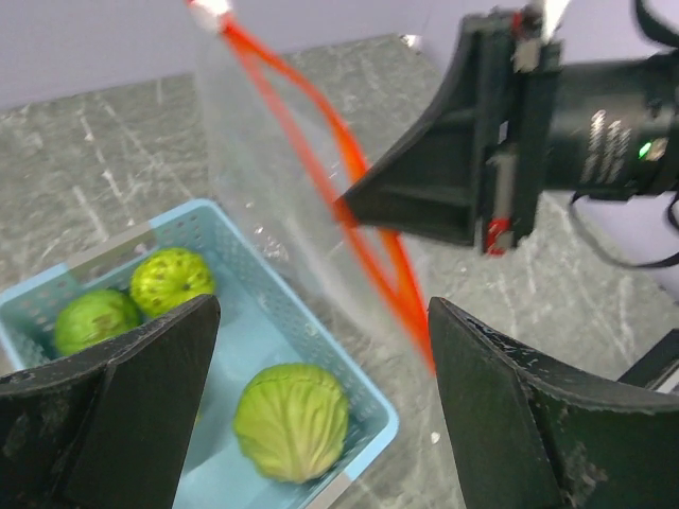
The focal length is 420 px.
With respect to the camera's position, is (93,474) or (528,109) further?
(528,109)

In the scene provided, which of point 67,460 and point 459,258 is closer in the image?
point 67,460

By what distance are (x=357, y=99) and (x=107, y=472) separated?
692 millimetres

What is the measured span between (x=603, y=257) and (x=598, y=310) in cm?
9.2

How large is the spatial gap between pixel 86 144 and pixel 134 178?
0.285 feet

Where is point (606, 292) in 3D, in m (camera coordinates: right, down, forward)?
(0.372, 0.048, 0.571)

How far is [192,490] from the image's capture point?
35.7cm

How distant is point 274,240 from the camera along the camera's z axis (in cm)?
50.7

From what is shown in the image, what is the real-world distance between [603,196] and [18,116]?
671 millimetres

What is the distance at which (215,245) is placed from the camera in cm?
46.5

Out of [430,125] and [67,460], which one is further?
[430,125]

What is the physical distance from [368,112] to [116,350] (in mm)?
653

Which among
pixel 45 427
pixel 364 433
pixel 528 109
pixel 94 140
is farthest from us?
pixel 94 140

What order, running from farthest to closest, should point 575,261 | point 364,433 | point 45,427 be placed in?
point 575,261, point 364,433, point 45,427

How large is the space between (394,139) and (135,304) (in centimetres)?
45.0

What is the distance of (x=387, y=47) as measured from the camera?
0.803m

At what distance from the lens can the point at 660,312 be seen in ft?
1.871

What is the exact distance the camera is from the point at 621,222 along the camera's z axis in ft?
2.124

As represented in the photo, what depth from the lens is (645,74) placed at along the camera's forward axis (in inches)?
6.31

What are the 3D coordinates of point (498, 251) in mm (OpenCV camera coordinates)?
(75, -3, 196)

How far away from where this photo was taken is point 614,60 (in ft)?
0.555

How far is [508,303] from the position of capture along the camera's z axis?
529 millimetres

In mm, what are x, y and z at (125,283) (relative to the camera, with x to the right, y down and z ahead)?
(-211, 26, 409)
